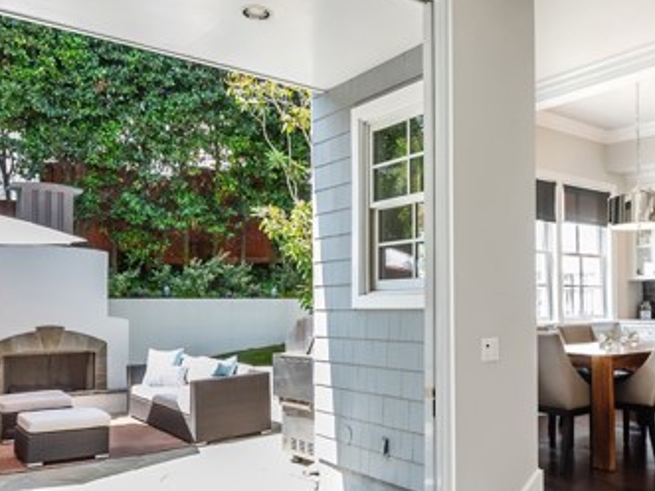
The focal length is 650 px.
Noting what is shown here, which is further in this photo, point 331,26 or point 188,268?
point 188,268

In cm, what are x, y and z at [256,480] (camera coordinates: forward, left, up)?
(494, 52, -177)

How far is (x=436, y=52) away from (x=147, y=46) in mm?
2120

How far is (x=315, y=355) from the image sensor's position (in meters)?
5.09

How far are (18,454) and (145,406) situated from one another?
1.27 m

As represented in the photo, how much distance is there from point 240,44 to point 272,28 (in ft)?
1.15

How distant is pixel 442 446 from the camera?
2.80 m

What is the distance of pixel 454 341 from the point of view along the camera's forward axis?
2.83 metres

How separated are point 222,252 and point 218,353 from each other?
3.29 ft

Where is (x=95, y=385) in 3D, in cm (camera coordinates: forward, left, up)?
(610, 201, -125)

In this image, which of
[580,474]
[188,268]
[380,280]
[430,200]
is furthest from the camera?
[188,268]

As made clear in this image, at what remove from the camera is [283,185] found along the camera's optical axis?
647cm

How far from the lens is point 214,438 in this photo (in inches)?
237

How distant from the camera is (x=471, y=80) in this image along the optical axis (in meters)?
2.99

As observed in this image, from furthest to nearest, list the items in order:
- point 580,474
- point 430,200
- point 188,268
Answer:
point 188,268, point 580,474, point 430,200

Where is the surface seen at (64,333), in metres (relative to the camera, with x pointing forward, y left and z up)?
(5.72, 2.11, -0.74)

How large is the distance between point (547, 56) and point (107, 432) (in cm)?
447

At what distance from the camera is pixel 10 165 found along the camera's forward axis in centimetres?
513

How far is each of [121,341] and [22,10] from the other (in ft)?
9.95

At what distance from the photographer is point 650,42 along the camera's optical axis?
4.40 meters

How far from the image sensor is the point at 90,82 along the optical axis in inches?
228

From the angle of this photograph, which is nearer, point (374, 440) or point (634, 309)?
point (374, 440)

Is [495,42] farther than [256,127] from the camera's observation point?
No
